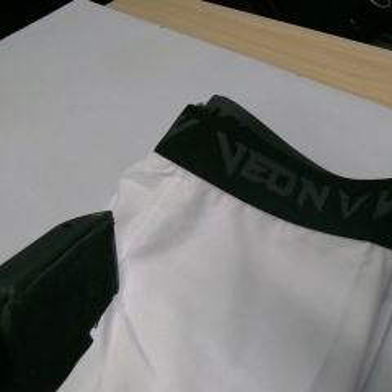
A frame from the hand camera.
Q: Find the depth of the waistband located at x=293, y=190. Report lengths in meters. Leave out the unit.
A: 0.188
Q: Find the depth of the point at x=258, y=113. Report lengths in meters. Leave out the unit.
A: 0.276
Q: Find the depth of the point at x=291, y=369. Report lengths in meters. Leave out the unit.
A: 0.154
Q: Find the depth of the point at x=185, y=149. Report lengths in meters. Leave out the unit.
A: 0.206
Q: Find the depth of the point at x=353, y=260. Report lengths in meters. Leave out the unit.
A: 0.166
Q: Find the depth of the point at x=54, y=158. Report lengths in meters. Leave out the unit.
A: 0.306
